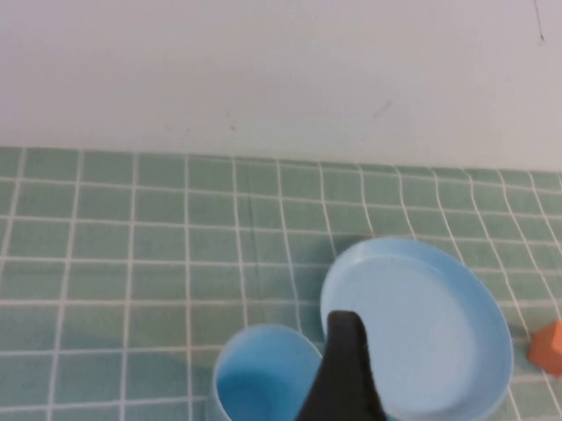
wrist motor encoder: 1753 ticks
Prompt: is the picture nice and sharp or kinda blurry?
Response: it's a bit soft and blurry overall, especially the dark shape at the bottom.

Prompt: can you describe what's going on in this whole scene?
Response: a light blue plate and a blue cup sit on a greenish-grey surface marked with a grid of pale lines. a dark, blurry shape pokes up from the bottom edge, probably part of the gripper, and there's a small orange object at the right edge. behind the surface is a plain pale background.

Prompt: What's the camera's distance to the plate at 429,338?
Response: Around 50.1 cm

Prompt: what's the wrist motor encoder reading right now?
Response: the wrist motor encoder reads 1753 ticks.

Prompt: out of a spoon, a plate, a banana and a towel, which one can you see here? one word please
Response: plate

